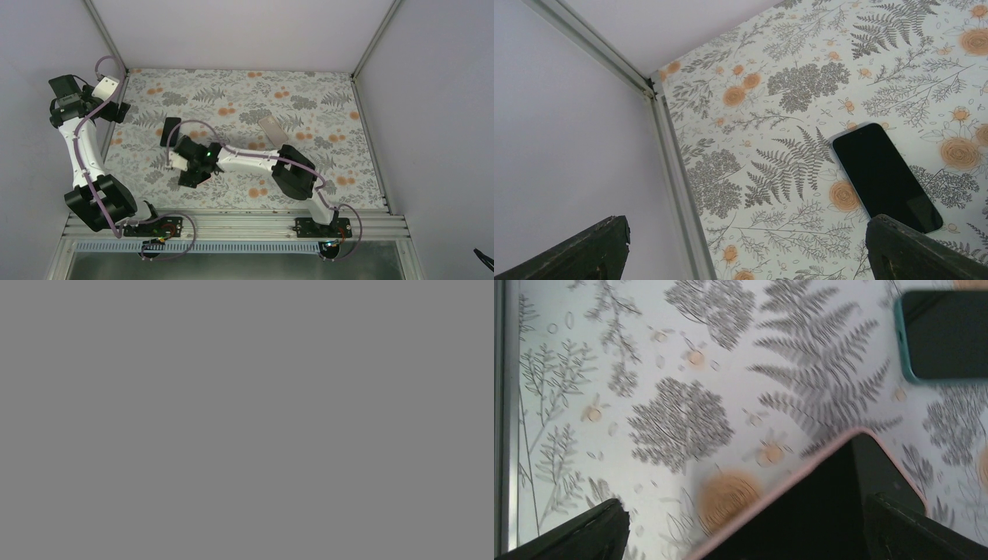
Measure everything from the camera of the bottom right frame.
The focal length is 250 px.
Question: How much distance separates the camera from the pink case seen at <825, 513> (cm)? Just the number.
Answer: 15.1

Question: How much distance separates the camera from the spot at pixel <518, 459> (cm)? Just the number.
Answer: 14.5

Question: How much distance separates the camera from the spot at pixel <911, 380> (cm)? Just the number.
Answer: 17.4

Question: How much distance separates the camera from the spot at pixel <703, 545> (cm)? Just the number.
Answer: 14.9

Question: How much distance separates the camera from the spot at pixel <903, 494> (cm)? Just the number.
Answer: 15.4

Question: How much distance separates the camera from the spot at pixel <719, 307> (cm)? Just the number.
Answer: 16.9

